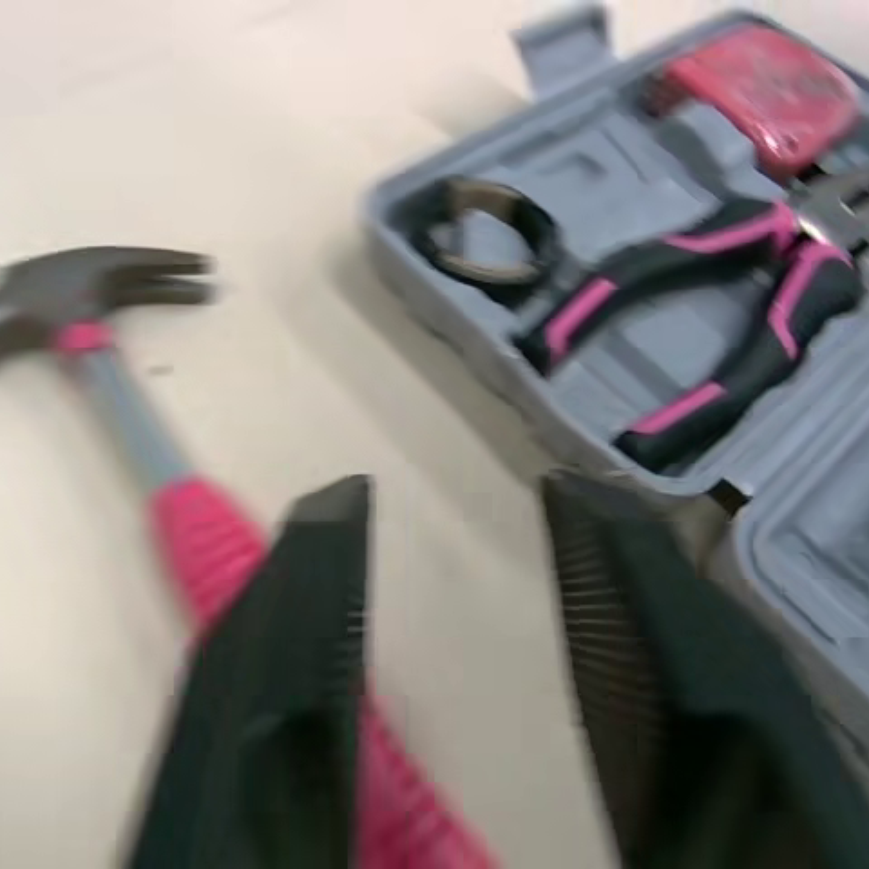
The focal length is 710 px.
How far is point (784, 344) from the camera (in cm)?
18.9
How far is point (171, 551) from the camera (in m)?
0.157
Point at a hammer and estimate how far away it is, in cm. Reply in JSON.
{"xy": [46, 303], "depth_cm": 19.5}
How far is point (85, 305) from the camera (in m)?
0.197
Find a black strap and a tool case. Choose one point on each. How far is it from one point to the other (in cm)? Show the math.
Black strap: at (444, 203), depth ~ 21.8 cm
Tool case: at (853, 469), depth ~ 18.4 cm
Difference across the image ~ 13.3 cm
Depth difference = 21.8 - 18.4 = 3.4 cm
Distance = sqrt(difference across the image**2 + depth difference**2) = sqrt(13.3**2 + 3.4**2) = 13.7 cm
